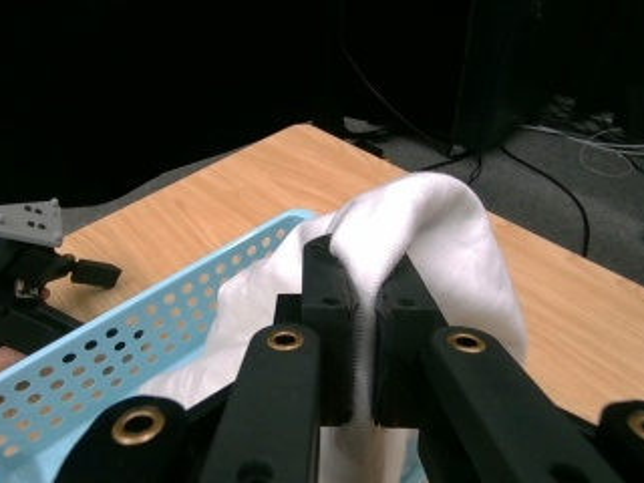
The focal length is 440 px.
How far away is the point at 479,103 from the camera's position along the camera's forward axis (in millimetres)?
1427

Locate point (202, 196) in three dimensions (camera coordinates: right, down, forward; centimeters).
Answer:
(-14.4, -5.5, 52.2)

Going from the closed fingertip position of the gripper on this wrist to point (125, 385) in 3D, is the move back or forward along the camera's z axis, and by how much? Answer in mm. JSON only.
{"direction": "forward", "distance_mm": 215}

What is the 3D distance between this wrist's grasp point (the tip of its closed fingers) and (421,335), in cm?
3.8

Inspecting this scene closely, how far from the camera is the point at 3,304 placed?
0.945 ft

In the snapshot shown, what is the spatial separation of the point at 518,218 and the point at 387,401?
1472mm

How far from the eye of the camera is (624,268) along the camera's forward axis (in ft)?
4.106

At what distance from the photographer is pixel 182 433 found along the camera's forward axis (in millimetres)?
55

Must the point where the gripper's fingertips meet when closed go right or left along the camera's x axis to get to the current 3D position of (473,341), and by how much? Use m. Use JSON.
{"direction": "right", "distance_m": 0.019}

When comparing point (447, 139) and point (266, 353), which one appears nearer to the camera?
point (266, 353)

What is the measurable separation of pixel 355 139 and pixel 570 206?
78.9cm

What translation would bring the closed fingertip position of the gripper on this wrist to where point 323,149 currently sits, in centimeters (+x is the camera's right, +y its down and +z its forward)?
(-0.5, -12.9, 47.5)

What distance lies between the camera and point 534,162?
64.45 inches

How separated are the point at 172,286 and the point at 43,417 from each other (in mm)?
120

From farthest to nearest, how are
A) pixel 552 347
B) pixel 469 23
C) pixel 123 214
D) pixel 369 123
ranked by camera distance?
1. pixel 369 123
2. pixel 469 23
3. pixel 123 214
4. pixel 552 347

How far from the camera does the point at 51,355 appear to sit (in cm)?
27.2

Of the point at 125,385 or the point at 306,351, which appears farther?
the point at 125,385

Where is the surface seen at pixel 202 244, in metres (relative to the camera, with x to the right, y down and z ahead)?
(-0.127, 0.003, 0.462)

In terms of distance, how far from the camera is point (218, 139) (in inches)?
52.95

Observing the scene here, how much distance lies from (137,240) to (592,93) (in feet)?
6.392

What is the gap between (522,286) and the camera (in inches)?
16.06

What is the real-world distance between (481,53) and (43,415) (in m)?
1.391

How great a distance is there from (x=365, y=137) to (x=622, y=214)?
0.914 metres

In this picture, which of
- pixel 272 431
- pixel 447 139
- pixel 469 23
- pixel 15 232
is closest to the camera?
pixel 272 431

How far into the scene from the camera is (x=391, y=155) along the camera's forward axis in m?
1.673

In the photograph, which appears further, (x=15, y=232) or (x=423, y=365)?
(x=15, y=232)

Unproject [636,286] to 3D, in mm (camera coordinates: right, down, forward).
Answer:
(287, 41, 404)
